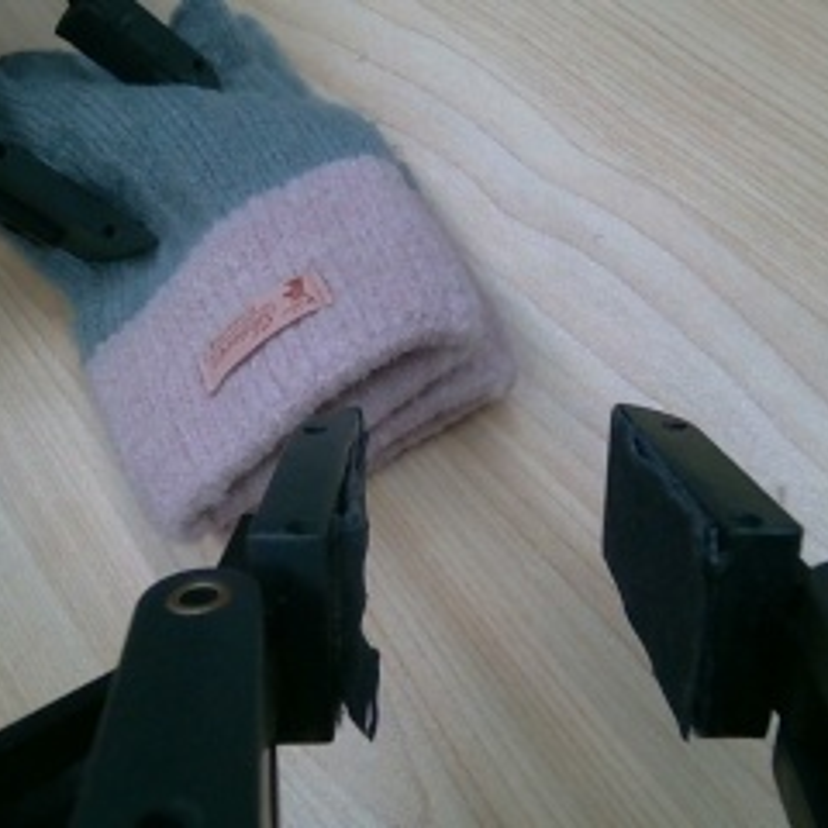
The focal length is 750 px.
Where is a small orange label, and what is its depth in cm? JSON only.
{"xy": [298, 298], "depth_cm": 16.1}
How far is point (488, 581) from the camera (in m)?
0.17
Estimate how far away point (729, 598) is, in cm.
7.1
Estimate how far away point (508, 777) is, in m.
0.15
